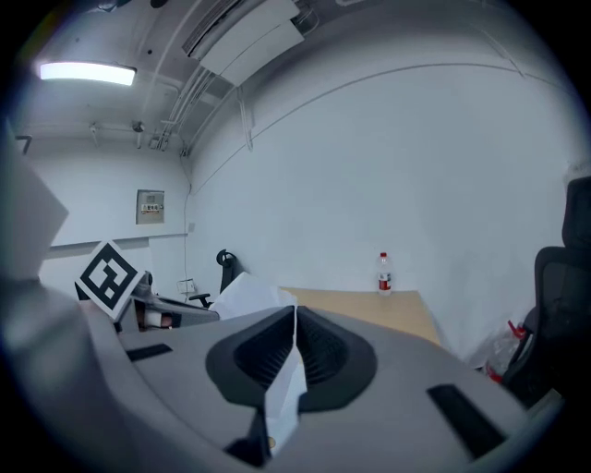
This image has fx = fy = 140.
- closest to lens, the surface at (277, 177) or the surface at (224, 202): surface at (277, 177)
- plastic bottle position in the image: (385, 272)
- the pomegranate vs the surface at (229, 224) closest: no pomegranate in view
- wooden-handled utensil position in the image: not in frame
